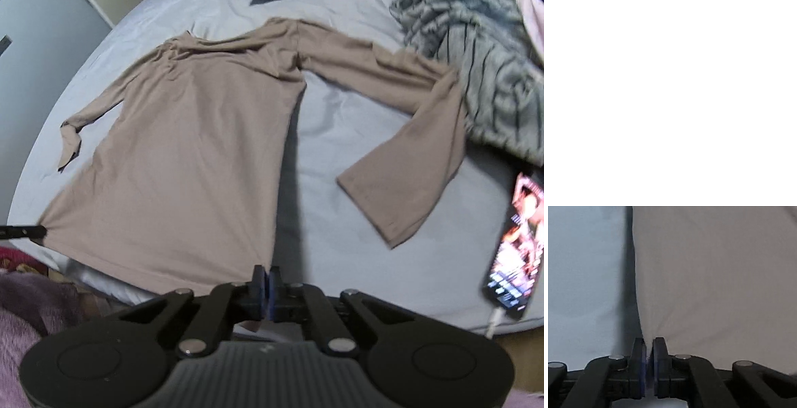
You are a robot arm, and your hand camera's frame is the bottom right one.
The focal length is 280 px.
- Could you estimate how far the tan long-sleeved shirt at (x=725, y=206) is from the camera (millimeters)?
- approximately 317 mm
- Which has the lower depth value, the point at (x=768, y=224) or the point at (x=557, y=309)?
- the point at (x=557, y=309)
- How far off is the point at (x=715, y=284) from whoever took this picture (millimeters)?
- approximately 274 mm
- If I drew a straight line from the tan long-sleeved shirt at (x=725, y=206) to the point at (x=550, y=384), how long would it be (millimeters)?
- approximately 294 mm
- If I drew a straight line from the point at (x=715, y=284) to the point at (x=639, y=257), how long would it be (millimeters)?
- approximately 80 mm
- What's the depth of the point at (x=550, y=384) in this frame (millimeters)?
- approximately 81 mm
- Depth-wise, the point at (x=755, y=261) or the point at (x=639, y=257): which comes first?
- the point at (x=639, y=257)
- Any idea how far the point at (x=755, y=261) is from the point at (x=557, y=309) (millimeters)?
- approximately 212 mm
